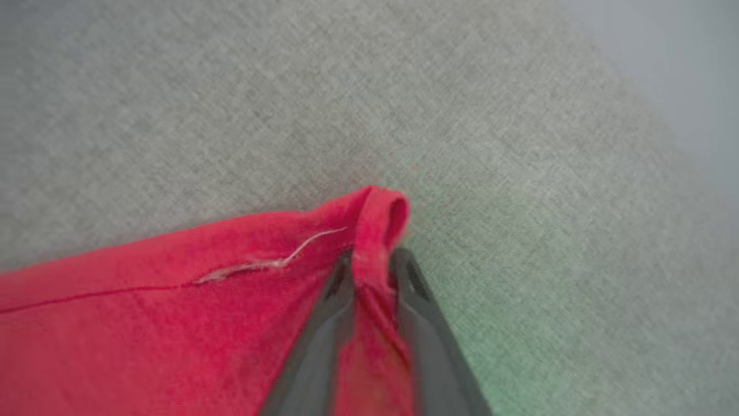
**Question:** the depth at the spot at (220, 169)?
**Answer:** approx. 10.9 cm

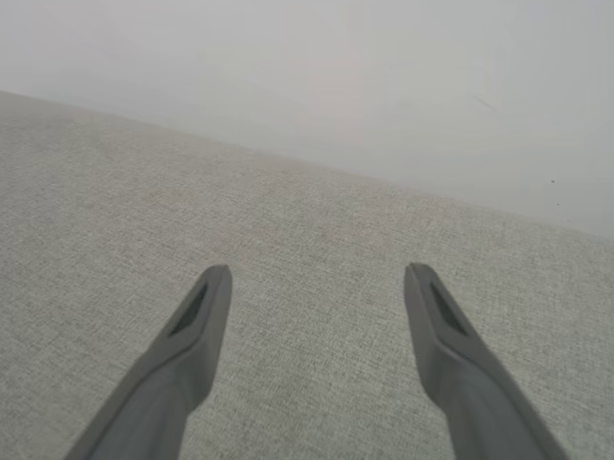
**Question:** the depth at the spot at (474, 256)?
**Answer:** approx. 26.5 cm

